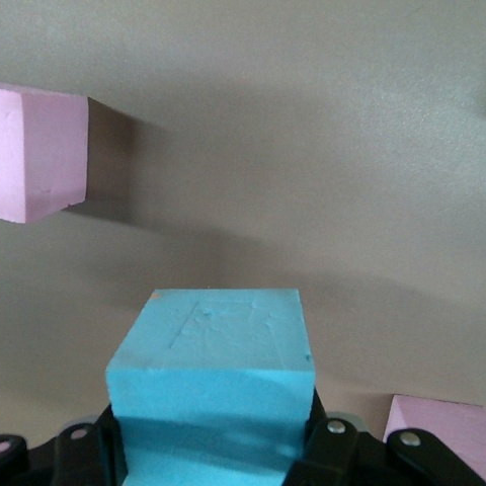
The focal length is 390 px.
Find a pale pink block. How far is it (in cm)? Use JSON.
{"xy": [465, 427], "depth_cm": 23.3}
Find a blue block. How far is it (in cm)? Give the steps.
Location: (211, 377)
Edge pixels: (107, 387), (313, 387)
Apparent span = 313 - 107 = 206 px
Real span ~ 5.8 cm
Distance from the camera = focal length * real span / apparent span = 390 * 5.8 / 206 = 11.0 cm
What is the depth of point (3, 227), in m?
0.265
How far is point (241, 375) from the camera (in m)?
0.108
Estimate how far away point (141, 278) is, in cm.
26.1
